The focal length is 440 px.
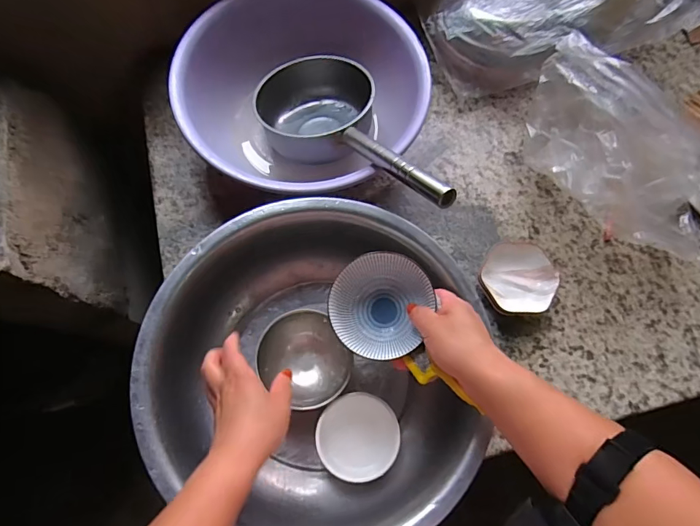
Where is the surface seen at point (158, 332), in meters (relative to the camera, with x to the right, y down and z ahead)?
(-0.208, 0.076, 0.478)

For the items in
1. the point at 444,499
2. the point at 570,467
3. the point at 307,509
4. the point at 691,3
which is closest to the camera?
the point at 570,467

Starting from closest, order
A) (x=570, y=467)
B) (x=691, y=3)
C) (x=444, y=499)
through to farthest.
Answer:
(x=570, y=467) → (x=444, y=499) → (x=691, y=3)

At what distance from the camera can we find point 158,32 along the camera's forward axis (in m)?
0.73

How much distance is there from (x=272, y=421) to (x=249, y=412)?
0.079 feet

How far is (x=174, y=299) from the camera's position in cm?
49.2

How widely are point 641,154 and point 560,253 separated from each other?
182 mm

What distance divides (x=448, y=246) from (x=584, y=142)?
238 mm

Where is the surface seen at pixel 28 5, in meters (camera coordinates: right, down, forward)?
(-0.462, -0.369, 0.633)

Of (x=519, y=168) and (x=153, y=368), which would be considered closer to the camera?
(x=153, y=368)

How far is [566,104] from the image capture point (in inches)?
24.92

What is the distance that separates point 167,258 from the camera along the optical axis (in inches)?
24.29

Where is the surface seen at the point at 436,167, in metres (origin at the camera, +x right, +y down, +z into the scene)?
(0.134, -0.148, 0.682)

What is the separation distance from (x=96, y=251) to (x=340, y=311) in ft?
1.56

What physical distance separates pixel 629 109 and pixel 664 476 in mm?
535

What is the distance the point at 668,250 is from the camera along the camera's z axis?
0.61 m

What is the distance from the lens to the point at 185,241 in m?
0.62

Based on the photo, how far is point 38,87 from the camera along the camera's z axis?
71.6 cm

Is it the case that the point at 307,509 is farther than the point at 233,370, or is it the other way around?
the point at 307,509

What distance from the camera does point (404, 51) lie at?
0.62 m

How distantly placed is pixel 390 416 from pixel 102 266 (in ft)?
1.77

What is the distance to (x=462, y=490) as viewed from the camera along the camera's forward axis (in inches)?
17.17

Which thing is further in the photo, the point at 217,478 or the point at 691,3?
the point at 691,3
